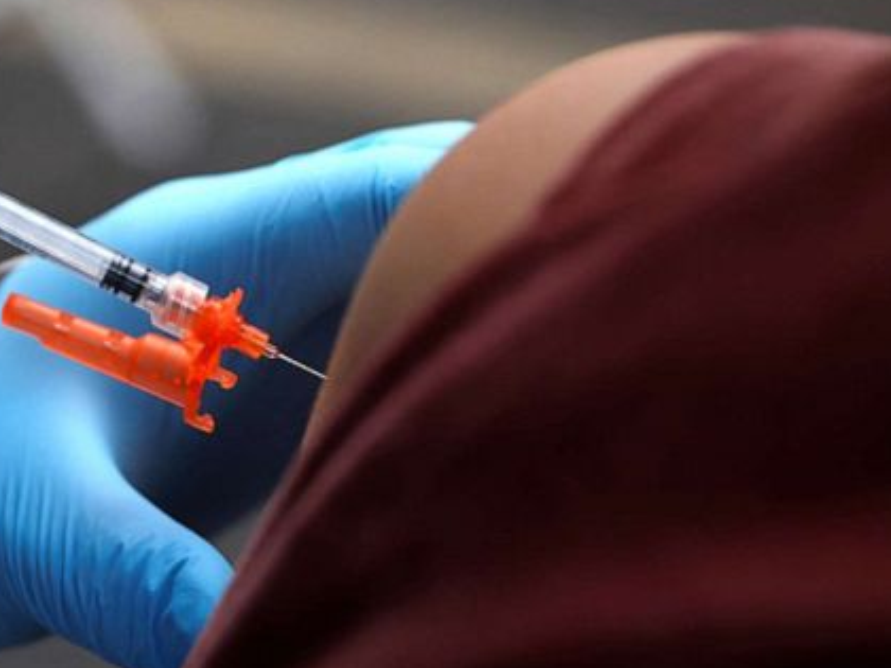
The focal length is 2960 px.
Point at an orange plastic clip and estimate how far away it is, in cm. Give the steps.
Pixel: (149, 350)
Edges: (1, 319), (266, 357)
Size in pixels = √((266 - 1)² + (357 - 319)²) = 268 px
Actual size ≈ 4.5 cm
Depth = focal length · actual size / size in pixels = 2960 · 4.5 / 268 = 49.7 cm
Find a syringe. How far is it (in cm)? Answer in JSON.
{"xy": [30, 230], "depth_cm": 50.1}
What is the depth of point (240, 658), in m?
0.380
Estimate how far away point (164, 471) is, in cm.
55.4
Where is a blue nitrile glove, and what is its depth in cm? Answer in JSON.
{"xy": [56, 442], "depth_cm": 52.3}
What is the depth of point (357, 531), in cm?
36.4
